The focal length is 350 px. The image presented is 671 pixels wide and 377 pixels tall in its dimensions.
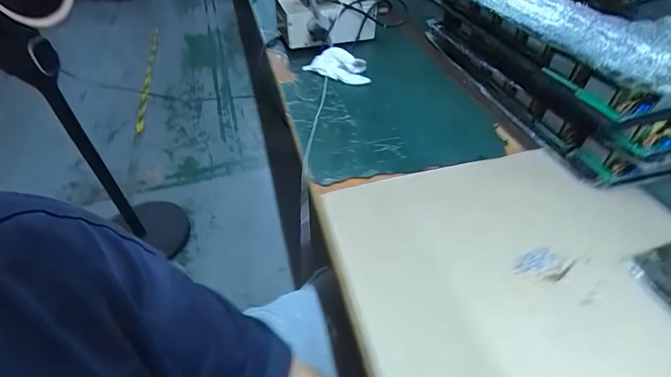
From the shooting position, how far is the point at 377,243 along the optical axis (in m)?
0.497

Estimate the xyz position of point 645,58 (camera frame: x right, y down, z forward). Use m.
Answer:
(0.367, -0.154, 0.421)

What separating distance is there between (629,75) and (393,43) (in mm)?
372

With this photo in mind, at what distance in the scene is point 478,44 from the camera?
62.8 cm

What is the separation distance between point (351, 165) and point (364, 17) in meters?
0.346

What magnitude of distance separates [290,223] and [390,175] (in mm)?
923

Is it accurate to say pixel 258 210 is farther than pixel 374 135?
Yes

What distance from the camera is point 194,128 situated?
1.677m

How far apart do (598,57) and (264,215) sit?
1.156 m

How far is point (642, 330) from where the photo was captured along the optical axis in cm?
30.6

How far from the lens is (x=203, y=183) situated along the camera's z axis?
1.466 m

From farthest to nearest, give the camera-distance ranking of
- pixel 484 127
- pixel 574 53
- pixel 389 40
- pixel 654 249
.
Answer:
1. pixel 389 40
2. pixel 484 127
3. pixel 574 53
4. pixel 654 249

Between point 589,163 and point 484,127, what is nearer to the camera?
point 589,163

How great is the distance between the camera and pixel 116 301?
0.197 m

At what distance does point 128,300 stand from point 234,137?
1518 millimetres

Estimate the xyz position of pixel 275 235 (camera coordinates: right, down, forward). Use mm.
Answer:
(-224, 178, 1333)

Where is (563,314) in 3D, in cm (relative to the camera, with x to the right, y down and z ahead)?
(20.9, 11.6, 32.6)

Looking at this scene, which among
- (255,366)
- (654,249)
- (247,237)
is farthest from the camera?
(247,237)

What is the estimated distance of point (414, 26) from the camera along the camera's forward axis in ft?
2.232

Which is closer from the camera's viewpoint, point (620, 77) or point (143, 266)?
point (143, 266)

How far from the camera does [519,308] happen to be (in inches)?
13.50

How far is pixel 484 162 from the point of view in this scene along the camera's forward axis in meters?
0.453

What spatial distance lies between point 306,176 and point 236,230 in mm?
1020
